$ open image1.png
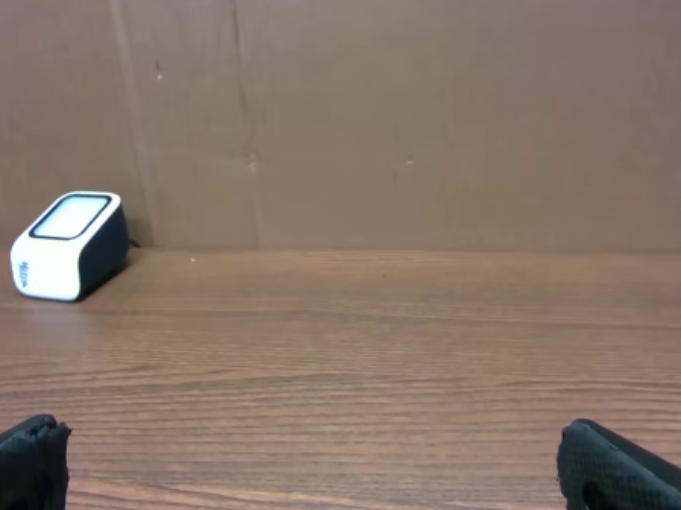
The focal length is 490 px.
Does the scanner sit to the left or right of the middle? left
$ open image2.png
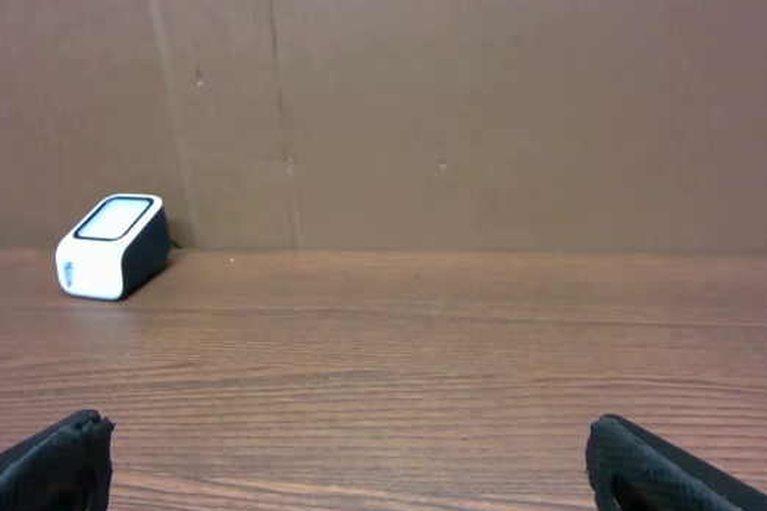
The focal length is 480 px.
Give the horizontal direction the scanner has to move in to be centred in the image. right
